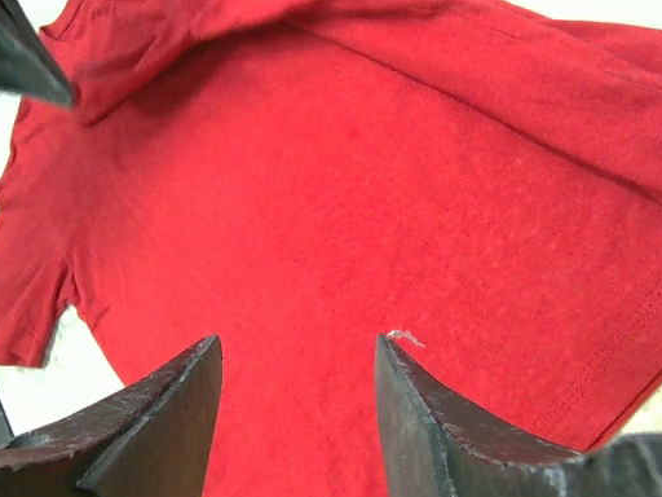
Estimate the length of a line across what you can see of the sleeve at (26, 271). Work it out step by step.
Actual size: about 16.4 cm
Edge pixels: (26, 212), (26, 365)
Size in the image = 365 - 212 = 153 px
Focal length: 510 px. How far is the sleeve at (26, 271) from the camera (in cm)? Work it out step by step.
Depth = focal length * actual size / size in the image = 510 * 16.4 / 153 = 54.7 cm
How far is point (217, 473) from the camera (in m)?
0.359
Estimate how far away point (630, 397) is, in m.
0.234
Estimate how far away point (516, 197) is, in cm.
27.4
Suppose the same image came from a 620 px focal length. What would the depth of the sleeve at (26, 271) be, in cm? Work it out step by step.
Depth = focal length * actual size / size in the image = 620 * 16.4 / 153 = 66.5 cm
